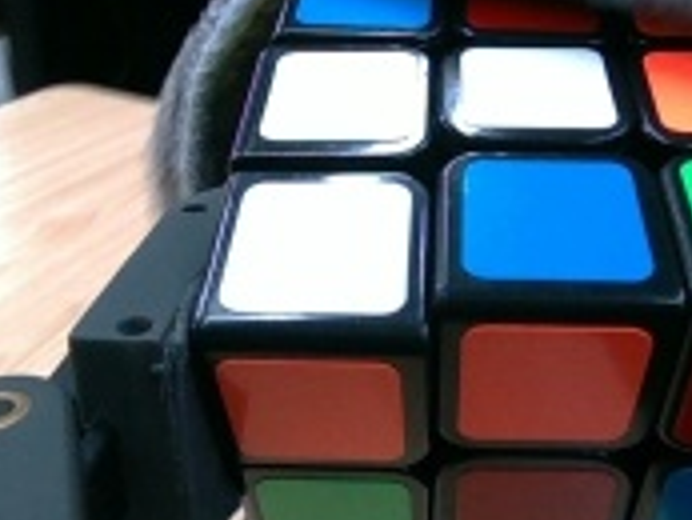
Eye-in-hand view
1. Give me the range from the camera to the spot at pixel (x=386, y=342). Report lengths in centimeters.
7.7 centimeters
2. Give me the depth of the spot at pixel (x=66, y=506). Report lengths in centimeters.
6.4 centimeters
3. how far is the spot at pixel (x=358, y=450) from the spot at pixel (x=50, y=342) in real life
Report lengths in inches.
13.2 inches
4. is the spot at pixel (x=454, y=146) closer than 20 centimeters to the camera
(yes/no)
Yes
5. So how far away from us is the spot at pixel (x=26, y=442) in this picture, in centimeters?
7.1 centimeters
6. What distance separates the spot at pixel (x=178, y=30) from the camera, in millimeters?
1507 millimeters
